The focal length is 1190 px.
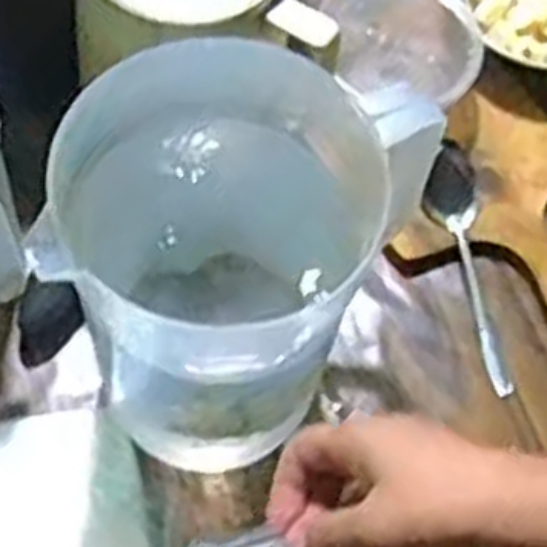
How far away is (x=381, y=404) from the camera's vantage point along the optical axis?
76.5 centimetres

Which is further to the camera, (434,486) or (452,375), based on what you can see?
(452,375)

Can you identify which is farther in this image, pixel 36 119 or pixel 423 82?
pixel 423 82

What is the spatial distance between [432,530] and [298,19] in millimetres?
320

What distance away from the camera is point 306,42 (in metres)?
0.67

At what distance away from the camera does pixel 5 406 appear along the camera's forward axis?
752 mm

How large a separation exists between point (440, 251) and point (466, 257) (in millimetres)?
18

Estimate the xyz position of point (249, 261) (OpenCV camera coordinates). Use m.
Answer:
(-0.013, -0.006, 0.651)

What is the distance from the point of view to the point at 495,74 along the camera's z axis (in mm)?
845

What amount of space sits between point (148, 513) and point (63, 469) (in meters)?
0.06

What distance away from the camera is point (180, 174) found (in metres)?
0.62

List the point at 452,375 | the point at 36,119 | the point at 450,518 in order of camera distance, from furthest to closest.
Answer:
the point at 452,375 > the point at 36,119 > the point at 450,518

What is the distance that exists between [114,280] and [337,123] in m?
0.16

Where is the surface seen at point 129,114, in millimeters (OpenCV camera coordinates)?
(-74, -82, 609)

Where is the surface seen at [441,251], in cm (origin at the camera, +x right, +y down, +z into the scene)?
(11.3, -1.5, 79.6)

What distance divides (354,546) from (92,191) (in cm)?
25.0

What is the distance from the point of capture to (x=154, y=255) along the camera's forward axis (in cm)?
64.9

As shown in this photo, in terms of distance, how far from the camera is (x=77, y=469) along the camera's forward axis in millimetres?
715

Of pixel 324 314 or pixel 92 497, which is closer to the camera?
pixel 324 314

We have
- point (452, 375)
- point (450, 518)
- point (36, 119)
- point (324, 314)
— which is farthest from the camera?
point (452, 375)

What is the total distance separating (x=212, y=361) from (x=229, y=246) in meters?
0.09

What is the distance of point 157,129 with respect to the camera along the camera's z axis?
0.61m

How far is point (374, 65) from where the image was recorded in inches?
32.03
